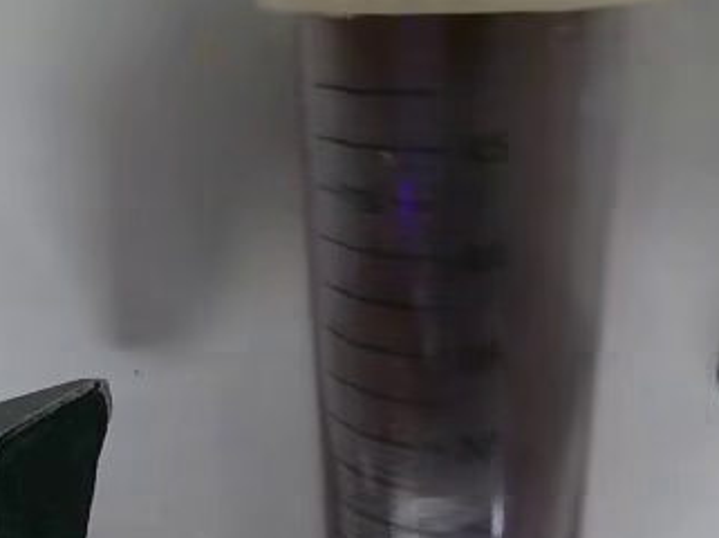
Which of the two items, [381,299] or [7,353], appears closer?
[381,299]

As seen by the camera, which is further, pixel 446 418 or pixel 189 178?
pixel 189 178

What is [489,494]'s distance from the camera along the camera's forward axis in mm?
82

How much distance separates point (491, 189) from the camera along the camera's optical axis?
0.229ft

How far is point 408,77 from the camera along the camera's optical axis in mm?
67

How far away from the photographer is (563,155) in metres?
0.072

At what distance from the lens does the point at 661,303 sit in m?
0.098

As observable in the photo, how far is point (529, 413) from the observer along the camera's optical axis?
8.1 cm

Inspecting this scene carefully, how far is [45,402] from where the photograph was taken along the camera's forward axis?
8.4 centimetres

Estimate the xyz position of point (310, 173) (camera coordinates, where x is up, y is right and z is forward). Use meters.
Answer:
(0.008, -0.004, 0.078)

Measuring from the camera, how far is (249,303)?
10.4 centimetres

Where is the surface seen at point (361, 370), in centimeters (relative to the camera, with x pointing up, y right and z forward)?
(-0.9, 0.0, 7.9)

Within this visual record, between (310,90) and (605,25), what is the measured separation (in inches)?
0.97

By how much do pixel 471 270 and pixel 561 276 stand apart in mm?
10

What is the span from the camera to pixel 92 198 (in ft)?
0.331

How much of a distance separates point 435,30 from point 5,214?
2.39 inches

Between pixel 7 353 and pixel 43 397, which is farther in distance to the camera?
pixel 7 353

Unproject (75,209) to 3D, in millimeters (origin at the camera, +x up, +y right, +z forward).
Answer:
(7, -33, 101)

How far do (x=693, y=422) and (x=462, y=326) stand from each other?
43 millimetres

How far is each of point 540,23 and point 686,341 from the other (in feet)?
0.155
